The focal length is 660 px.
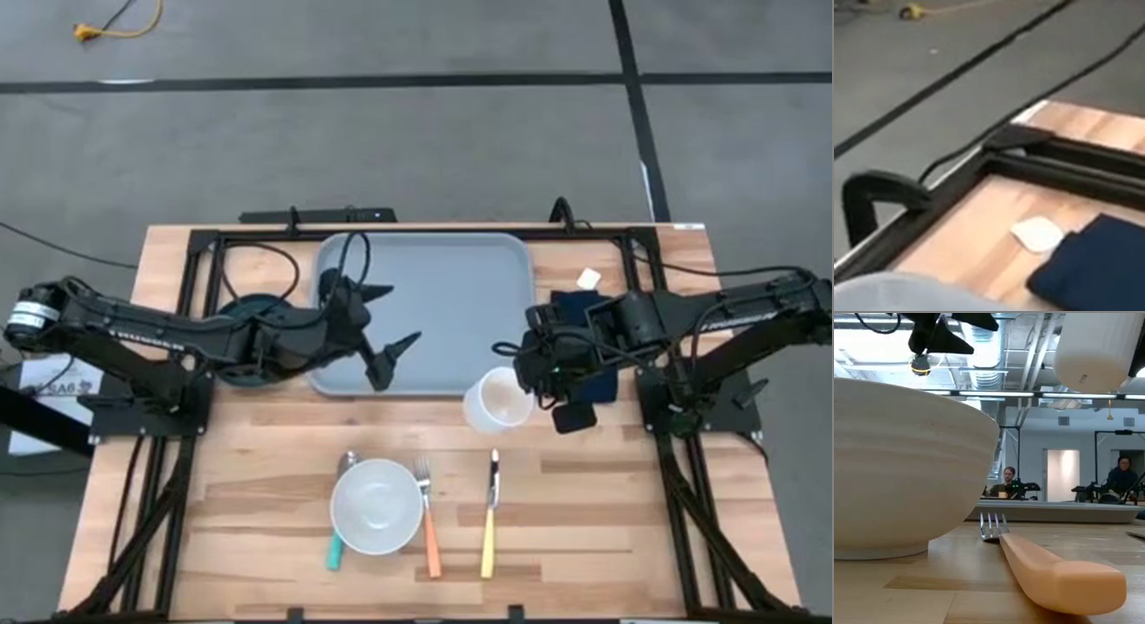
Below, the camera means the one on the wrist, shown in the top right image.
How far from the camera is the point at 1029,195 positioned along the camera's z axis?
2.168 feet

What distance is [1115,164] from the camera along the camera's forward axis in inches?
26.81

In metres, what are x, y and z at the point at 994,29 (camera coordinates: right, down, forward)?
(0.030, -0.652, 3.567)

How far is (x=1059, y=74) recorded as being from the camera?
9.863 feet

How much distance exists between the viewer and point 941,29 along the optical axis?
361.2cm

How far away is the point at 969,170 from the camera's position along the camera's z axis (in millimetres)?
686

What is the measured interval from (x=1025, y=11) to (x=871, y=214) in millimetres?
3302

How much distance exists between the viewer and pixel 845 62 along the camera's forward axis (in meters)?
3.308

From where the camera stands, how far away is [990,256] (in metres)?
0.580

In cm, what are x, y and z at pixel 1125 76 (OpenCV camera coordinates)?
(58.5, -33.2, 287.0)

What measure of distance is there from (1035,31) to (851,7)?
1199mm

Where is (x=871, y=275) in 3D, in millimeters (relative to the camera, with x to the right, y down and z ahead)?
(-95, 97, 532)

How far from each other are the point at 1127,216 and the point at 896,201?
0.218 m

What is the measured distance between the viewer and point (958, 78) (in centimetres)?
304.9

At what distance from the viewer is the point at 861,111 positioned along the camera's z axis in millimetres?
2799

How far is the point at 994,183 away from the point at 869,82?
2.457 m
